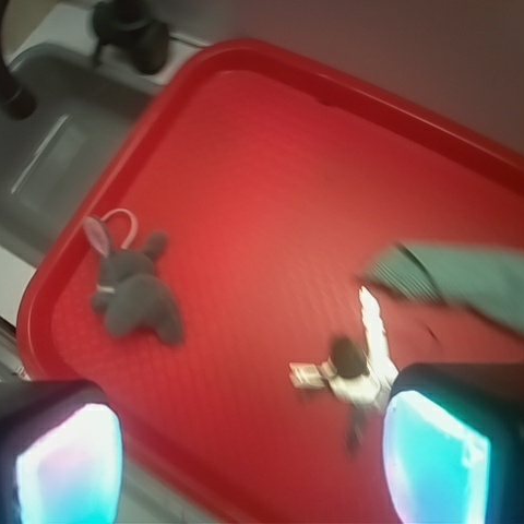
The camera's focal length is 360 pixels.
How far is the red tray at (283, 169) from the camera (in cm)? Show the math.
Real span ~ 30.3 cm
Opposite edges: (197, 500), (449, 121)
Apparent span = sqrt((449 - 197)**2 + (500 - 121)**2) = 455 px
Depth = focal length * real span / apparent span = 360 * 30.3 / 455 = 24.0 cm
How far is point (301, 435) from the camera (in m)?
0.220
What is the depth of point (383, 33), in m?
0.230
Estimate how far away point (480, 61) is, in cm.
21.2
